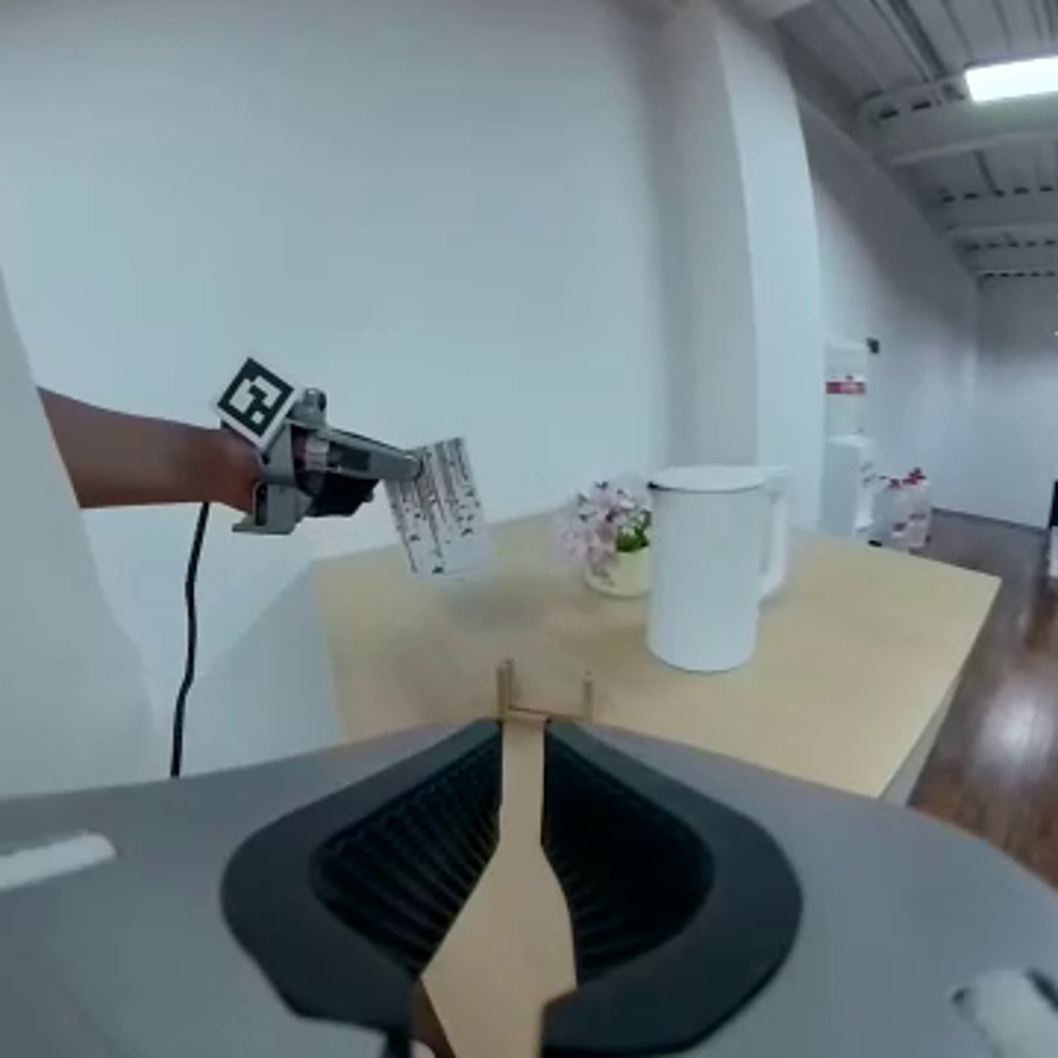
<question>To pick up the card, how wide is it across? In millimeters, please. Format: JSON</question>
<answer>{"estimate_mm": 88}</answer>
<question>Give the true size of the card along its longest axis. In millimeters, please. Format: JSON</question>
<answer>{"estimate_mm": 134}</answer>
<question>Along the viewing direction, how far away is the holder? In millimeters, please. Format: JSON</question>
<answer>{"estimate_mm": 436}</answer>
